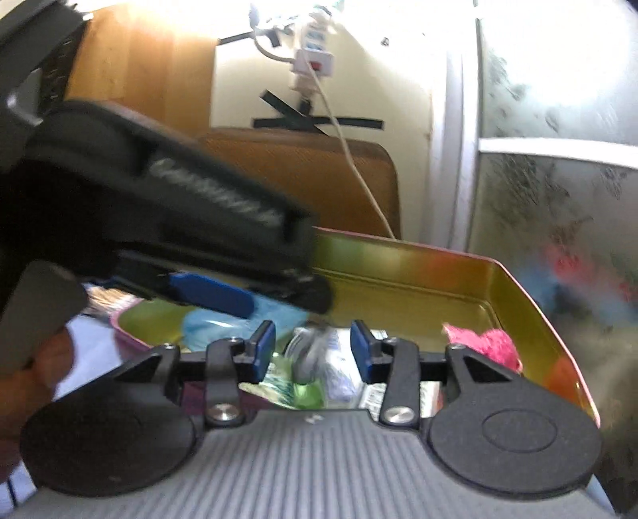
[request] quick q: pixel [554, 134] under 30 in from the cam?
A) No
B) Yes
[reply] B) Yes
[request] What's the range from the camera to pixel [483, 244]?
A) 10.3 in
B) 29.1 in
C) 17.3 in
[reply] C) 17.3 in
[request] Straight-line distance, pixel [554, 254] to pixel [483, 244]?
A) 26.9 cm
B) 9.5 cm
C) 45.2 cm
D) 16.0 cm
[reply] D) 16.0 cm
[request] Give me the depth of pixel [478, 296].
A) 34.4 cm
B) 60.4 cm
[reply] A) 34.4 cm
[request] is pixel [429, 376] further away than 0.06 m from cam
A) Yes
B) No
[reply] A) Yes
